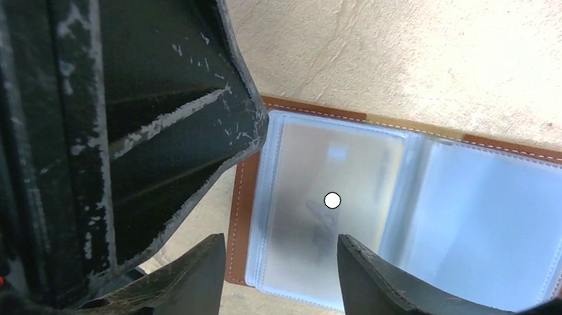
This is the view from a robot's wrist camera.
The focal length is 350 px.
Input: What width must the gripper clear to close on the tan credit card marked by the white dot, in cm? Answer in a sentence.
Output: That'd be about 6.5cm.
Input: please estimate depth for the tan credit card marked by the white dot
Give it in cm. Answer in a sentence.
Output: It's roughly 16.7cm from the lens.
